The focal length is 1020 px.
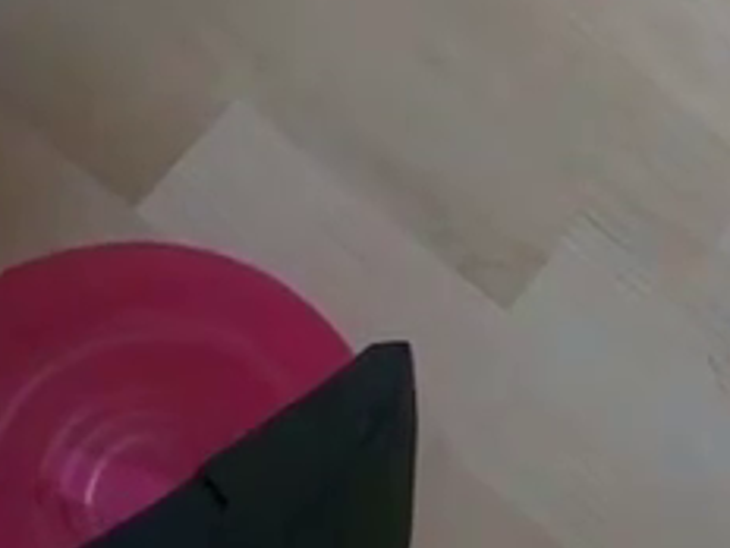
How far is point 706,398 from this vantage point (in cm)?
30.5

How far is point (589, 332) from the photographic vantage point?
30.4cm

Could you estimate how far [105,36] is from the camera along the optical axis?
0.303 metres

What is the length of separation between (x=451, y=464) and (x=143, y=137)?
0.128 m

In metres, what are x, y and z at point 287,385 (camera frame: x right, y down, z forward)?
(-0.020, 0.031, 0.293)

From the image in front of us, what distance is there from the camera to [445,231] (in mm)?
304

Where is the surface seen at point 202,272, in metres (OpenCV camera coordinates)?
(-0.043, -0.001, 0.287)

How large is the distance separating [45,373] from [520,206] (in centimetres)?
14.0

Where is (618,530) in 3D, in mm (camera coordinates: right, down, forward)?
(75, 76, 297)

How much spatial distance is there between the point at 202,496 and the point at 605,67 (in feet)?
0.884

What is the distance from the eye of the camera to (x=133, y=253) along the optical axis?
279 millimetres

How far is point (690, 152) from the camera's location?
1.035 ft

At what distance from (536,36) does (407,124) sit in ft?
0.169

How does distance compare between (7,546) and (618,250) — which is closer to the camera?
(7,546)

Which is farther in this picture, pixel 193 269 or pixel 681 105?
pixel 681 105

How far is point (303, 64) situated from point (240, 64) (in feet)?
0.060

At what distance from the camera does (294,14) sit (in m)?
0.309

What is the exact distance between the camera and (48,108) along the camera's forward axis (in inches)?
11.77

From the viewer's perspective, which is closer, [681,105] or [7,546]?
[7,546]

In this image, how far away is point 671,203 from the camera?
1.025 feet

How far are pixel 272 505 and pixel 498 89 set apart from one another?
25.5cm
